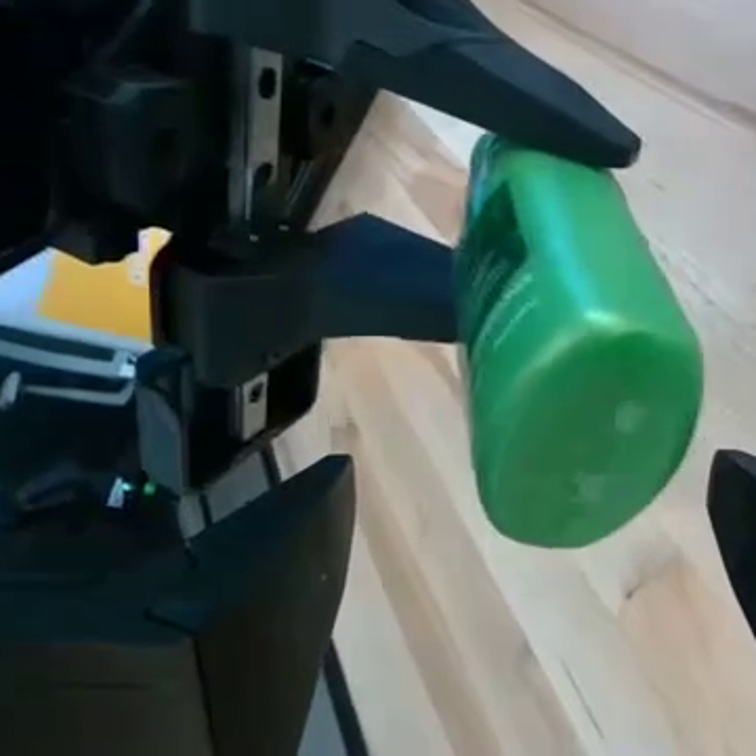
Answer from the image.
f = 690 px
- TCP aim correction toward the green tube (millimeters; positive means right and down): (0, -33)
